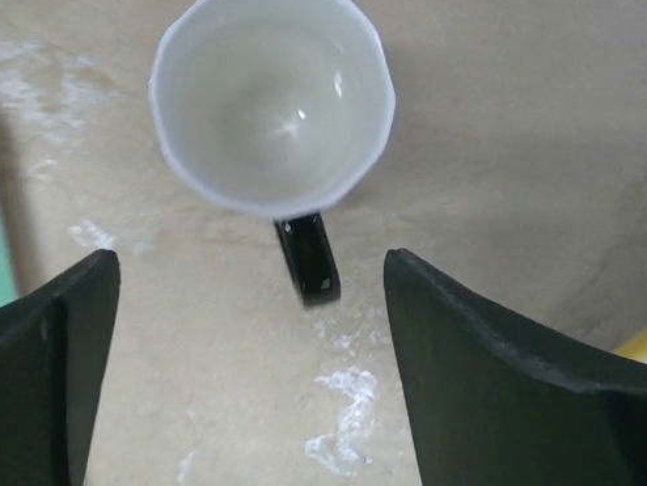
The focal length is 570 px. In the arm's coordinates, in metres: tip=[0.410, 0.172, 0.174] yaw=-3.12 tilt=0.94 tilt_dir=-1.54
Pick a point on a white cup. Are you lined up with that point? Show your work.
White cup: at (273, 94)
Where the gripper would land if lowered straight down: (258, 244)
Gap right in the image ≈ 0.007 m
Gap up in the image ≈ 0.059 m
Image right, in the arm's axes = (cos(yaw), sin(yaw)) = (cos(-3.12), sin(-3.12)) = (-1.000, -0.022)
Image up, in the arm's axes = (-sin(yaw), cos(yaw)) = (0.022, -1.000)
Move = gap right · image right + gap up · image up = 0.007 · (-1.000, -0.022) + 0.059 · (0.022, -1.000) = (-0.006, -0.059) m
Target = tip + move = (0.410, 0.172) + (-0.006, -0.059) = (0.404, 0.113) m
Distance to move = √((-0.006)² + (-0.059)²) = 0.059 m
Lined up (within 0.02 m)? 0.059 ≥ 0.02, so no
